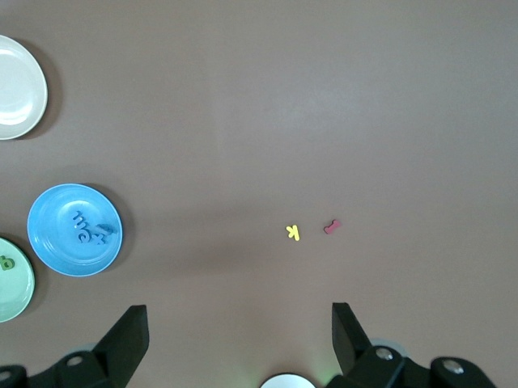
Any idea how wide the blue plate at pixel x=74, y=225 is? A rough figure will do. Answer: 19 centimeters.
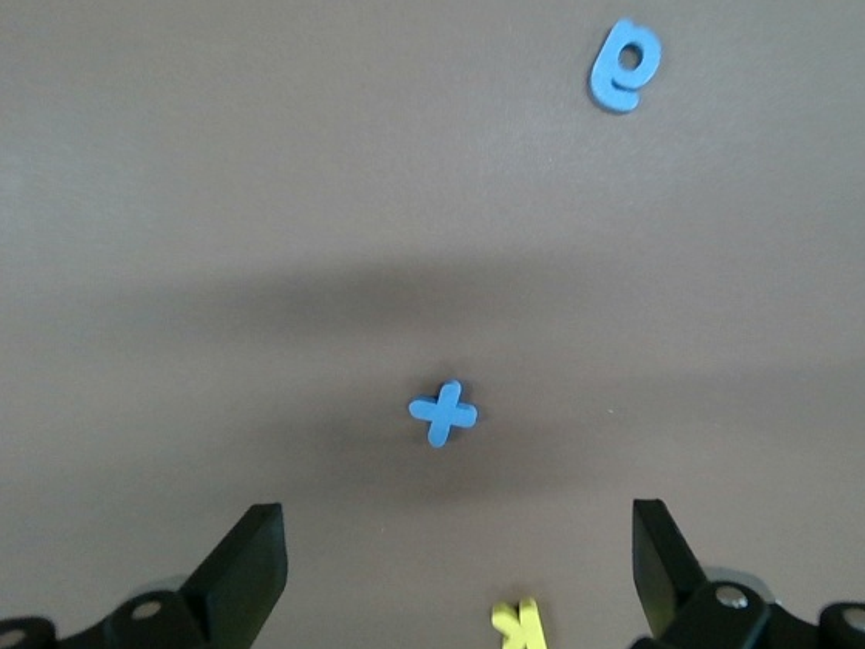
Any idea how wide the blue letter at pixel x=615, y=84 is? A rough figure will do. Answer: 2 centimeters.
